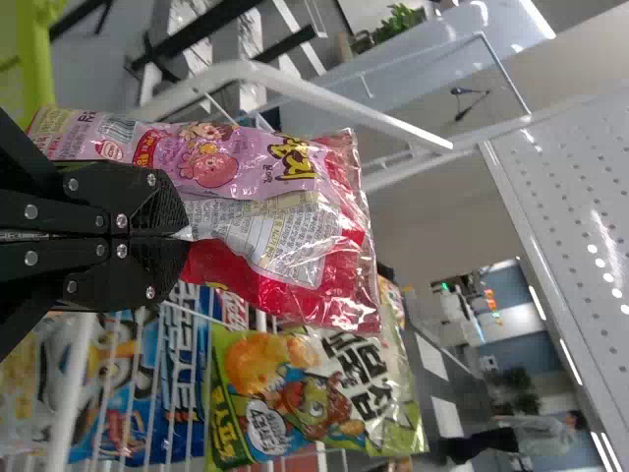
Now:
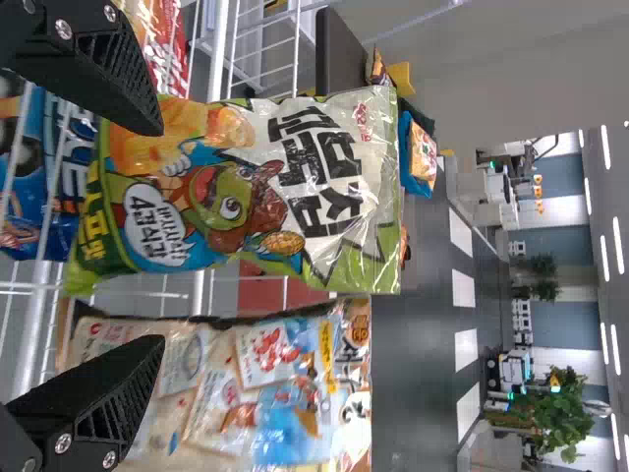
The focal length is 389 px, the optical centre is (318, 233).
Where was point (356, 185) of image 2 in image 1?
[386, 379]
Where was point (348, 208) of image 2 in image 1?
[385, 396]
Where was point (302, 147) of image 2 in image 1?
[350, 360]
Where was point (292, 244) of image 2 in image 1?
[358, 427]
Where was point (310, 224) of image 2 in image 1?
[365, 412]
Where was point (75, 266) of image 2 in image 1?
[213, 466]
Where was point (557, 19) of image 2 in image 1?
[470, 186]
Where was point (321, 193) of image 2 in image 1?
[368, 389]
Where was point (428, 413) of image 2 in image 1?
out of view
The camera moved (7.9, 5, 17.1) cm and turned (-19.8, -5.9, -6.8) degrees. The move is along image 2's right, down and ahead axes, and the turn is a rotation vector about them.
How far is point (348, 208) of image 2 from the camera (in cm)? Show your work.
In image 1: (385, 396)
Lens distortion: small
With the camera's turn undone = (385, 396) rotated by (19.8, 5.9, 6.8) degrees = (409, 263)
Shift in x = 409 - 348 = 61 px
Pixels from centre = 409 - 318 = 91 px
Depth = (focal length * move right - pixels from centre * move ahead) / shift = (389 * 7.9 - 91 * 17.1) / 61 = (3073.1 - 1556.1) / 61 = 1517 / 61 = 24.9 cm
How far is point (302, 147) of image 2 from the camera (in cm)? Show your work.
In image 1: (350, 360)
Lens distortion: small
With the camera's turn undone = (350, 360) rotated by (19.8, 5.9, 6.8) degrees = (381, 227)
Shift in y = 227 - 147 = 80 px
Pixels from centre = 227 - 233 = -6 px
Depth = (focal length * move down - pixels from centre * move ahead) / shift = (389 * 5 - (-6) * 17.1) / 80 = (1945 - (-102.6)) / 80 = 2047.6 / 80 = 25.6 cm
